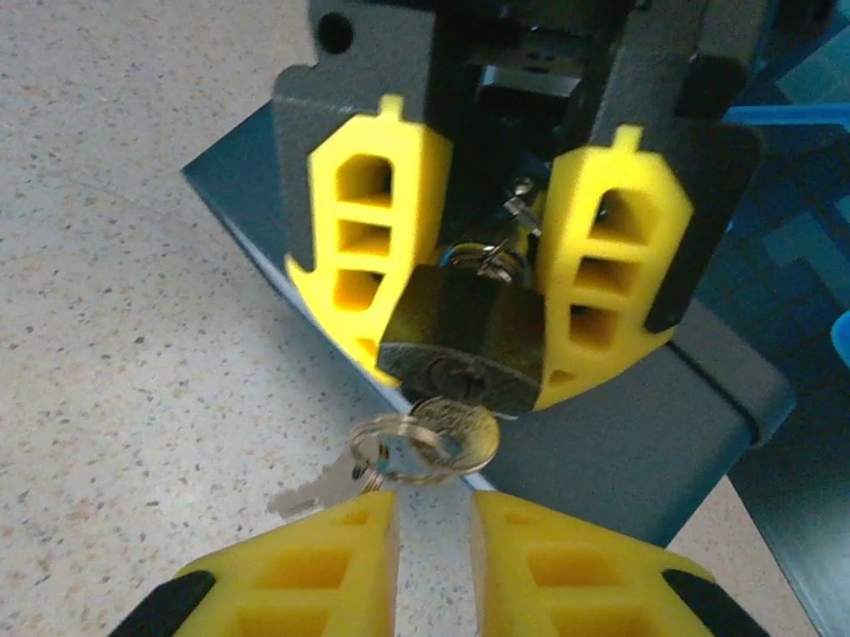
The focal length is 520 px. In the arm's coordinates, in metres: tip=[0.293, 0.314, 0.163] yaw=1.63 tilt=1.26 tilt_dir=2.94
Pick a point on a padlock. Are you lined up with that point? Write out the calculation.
Padlock: pixel (465, 332)
Spot straight below the gripper: below the image
Offset right in the image ≈ -0.006 m
Offset up in the image ≈ 0.027 m
Image right, in the arm's axes = (cos(yaw), sin(yaw)) = (cos(1.63), sin(1.63)) = (-0.059, 0.998)
Image up, in the arm's axes = (-sin(yaw), cos(yaw)) = (-0.998, -0.059)
Move = offset right × image right + offset up × image up = -0.006 × (-0.059, 0.998) + 0.027 × (-0.998, -0.059) = (-0.027, -0.008) m
Goal = tip + move = (0.293, 0.314) + (-0.027, -0.008) = (0.266, 0.306) m
Distance to move = √((-0.027)² + (-0.008)²) = 0.028 m
Lined up (within 0.02 m)? 0.028 ≥ 0.02, so no
